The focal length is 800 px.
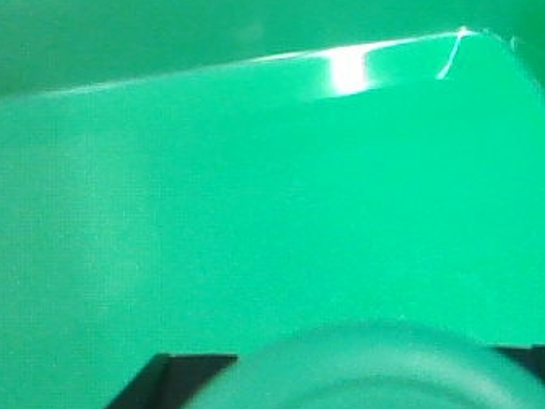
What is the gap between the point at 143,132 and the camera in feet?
0.76

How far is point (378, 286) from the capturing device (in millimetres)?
201

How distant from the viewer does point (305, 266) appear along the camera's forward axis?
0.674 feet

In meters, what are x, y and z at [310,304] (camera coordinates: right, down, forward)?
(0.009, 0.025, 0.198)

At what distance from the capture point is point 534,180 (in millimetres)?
222

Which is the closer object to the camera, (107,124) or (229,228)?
(229,228)

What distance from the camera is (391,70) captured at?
251 millimetres

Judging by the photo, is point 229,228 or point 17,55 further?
point 17,55

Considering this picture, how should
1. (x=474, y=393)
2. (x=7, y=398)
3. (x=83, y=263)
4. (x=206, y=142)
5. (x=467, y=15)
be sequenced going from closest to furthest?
(x=474, y=393) < (x=7, y=398) < (x=83, y=263) < (x=206, y=142) < (x=467, y=15)

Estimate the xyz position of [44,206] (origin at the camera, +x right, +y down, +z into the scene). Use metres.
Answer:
(-0.059, 0.001, 0.216)

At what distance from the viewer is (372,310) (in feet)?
0.65

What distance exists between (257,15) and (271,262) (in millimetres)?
82

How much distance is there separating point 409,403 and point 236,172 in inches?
5.96

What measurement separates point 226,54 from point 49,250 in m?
0.08

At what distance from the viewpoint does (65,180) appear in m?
0.22

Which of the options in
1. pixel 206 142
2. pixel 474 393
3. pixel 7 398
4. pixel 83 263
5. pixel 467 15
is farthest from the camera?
pixel 467 15

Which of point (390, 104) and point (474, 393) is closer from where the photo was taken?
point (474, 393)

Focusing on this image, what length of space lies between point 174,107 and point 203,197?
0.04 metres

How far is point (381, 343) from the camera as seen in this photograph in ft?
0.27

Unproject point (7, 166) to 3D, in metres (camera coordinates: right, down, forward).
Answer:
(-0.071, -0.010, 0.224)

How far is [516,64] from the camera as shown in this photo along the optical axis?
25.0 centimetres

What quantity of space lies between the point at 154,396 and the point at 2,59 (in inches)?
6.39

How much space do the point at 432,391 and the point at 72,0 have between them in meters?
0.18
